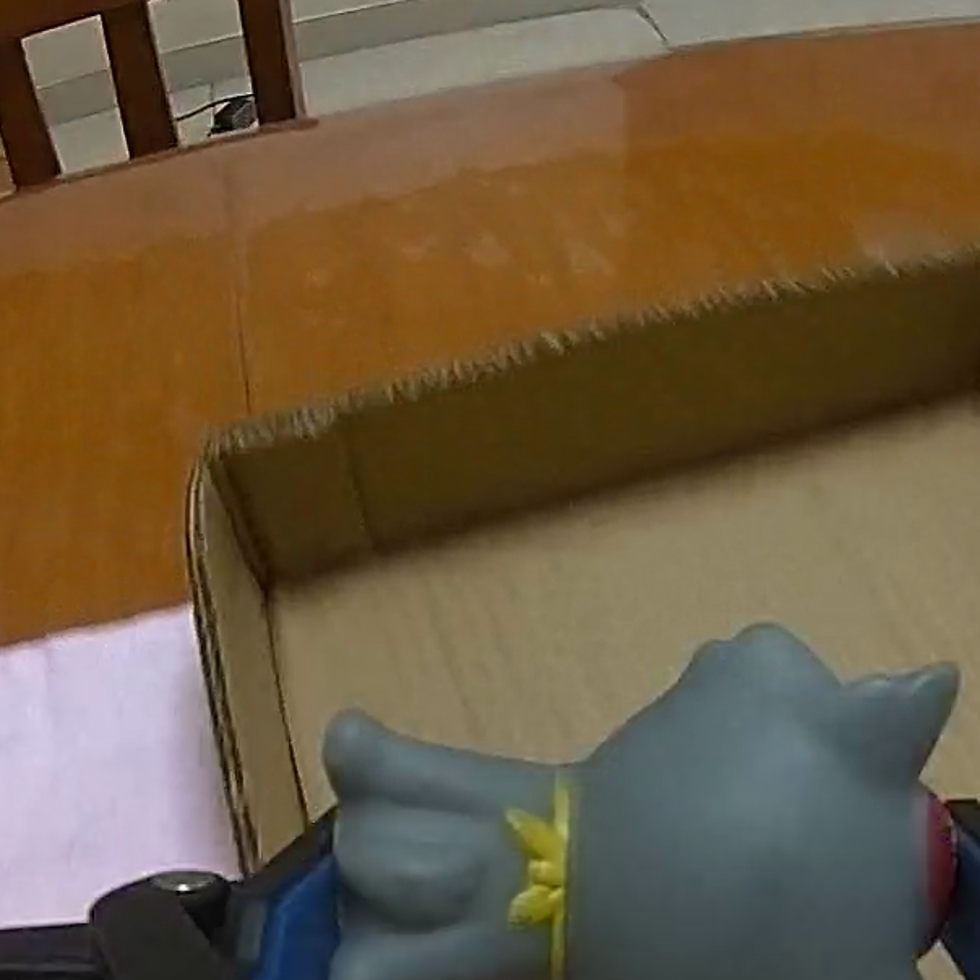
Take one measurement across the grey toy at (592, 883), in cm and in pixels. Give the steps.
Physical span ≈ 6.5 cm
Edges: (343, 888), (953, 877)
Span in pixels = √((953 − 343)² + (888 − 877)²) = 610 px
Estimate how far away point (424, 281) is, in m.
0.43
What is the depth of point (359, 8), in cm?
187.1
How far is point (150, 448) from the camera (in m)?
0.38
